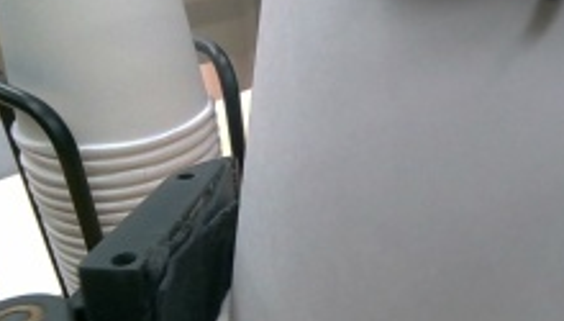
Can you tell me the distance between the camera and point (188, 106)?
8.76 inches

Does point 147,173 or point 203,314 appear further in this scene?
point 147,173

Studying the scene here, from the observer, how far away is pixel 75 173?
0.654ft

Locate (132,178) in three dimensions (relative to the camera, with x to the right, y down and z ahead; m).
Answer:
(-0.053, 0.007, 0.214)

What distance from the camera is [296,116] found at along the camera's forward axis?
0.062m

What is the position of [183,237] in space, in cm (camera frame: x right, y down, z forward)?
(-1.3, 1.1, 8.0)

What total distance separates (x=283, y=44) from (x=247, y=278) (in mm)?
31

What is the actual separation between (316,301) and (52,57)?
0.543ft

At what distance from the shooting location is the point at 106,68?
202mm

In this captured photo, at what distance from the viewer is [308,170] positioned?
2.42 inches

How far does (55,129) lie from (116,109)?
0.070ft

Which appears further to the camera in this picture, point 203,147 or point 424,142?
point 203,147

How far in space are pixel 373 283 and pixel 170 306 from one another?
30 millimetres

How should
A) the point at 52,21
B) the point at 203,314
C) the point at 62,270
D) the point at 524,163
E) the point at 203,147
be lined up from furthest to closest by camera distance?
the point at 62,270 > the point at 203,147 > the point at 52,21 > the point at 203,314 > the point at 524,163

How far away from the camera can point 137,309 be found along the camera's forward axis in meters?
0.072

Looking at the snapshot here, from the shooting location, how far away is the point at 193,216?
0.279 feet

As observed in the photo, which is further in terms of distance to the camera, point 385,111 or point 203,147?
point 203,147

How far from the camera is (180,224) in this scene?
0.082 metres

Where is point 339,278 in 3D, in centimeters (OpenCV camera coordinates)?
(0.6, 1.3, 6.0)

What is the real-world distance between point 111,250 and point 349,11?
4.3cm

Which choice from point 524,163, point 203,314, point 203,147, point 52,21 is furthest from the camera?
point 203,147

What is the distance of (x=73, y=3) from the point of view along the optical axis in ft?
0.639

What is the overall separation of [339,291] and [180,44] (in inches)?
6.80
